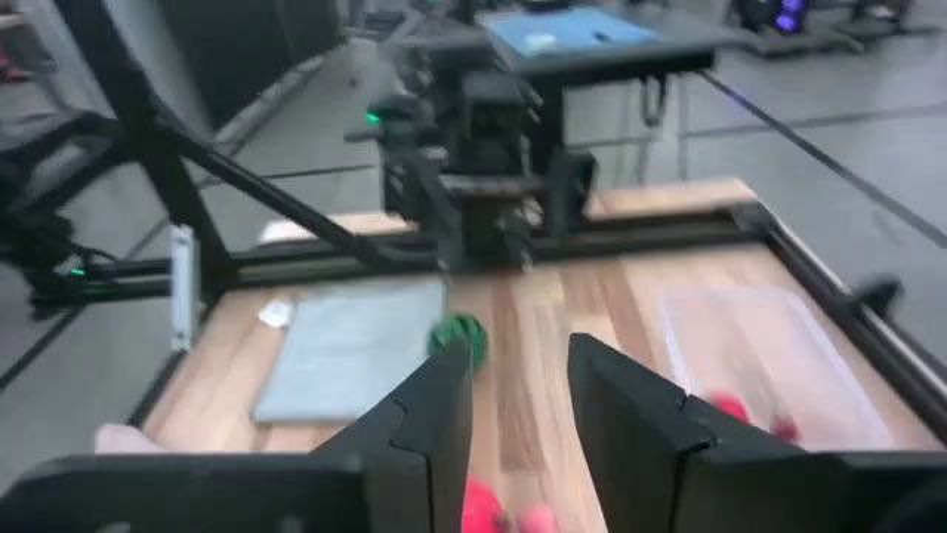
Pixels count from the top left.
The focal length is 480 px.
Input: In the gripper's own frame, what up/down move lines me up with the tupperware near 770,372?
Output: down 19.6cm
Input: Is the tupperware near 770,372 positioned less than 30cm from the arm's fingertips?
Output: nope
